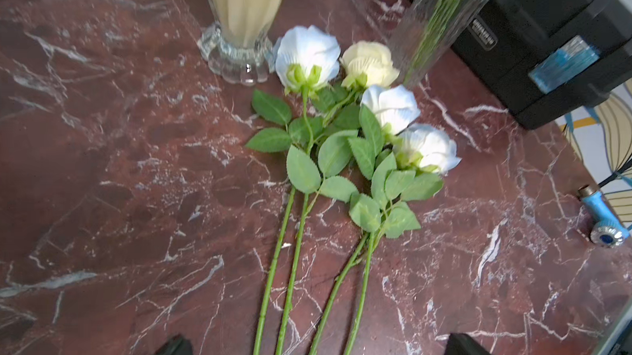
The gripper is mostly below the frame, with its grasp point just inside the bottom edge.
Prompt: Say whether the arm needs to shift left or right to align with the slanting rose stem at (371, 240).
Response: Right.

Prompt: Is the slanting rose stem at (371, 240) still farther away than 0.081m along the line the tool tip is pointing? Reply YES or NO.
Response: YES.

